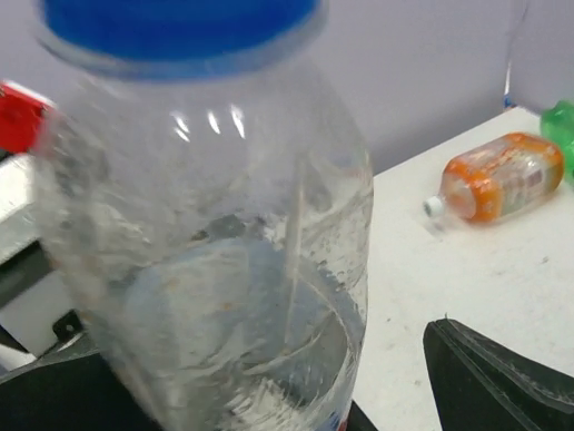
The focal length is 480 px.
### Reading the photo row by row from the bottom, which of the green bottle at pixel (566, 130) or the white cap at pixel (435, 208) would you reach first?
the white cap

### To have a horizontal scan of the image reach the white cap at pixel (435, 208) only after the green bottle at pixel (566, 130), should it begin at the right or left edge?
right

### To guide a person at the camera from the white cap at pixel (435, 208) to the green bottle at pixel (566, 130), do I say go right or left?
right

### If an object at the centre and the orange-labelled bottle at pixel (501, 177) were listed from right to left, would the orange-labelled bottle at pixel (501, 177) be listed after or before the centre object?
before

